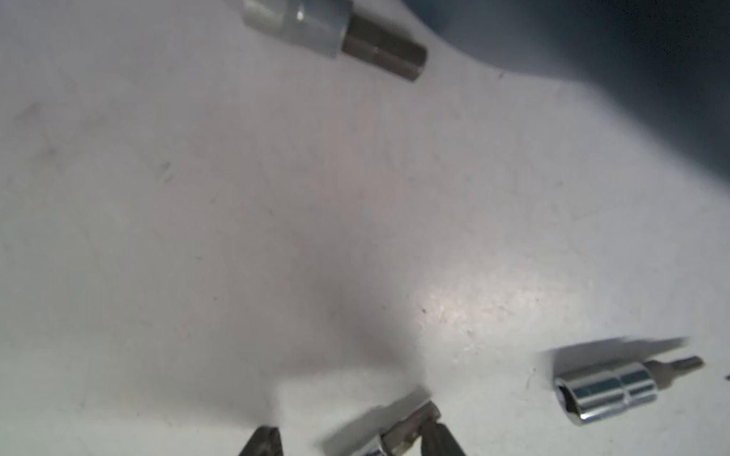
Query: Need to know if pixel [154, 422] is further from the camera than pixel [71, 129].
A. No
B. Yes
Result: B
Query: From where this photo was taken, how far away is pixel [384, 82]?
A. 0.070 metres
B. 0.047 metres
C. 0.106 metres
D. 0.159 metres
Result: A
Query: Would pixel [388, 315] be more than 0.19 metres from the camera in this shot?
A. Yes
B. No
Result: B
Query: I'd like to know how much farther pixel [433, 406] is than pixel [39, 41] from where the camera is.
A. 0.129 metres
B. 0.072 metres
C. 0.040 metres
D. 0.231 metres
Result: C
Query: In this picture, how far from the camera is pixel [713, 363]?
A. 0.053 metres
B. 0.107 metres
Result: B
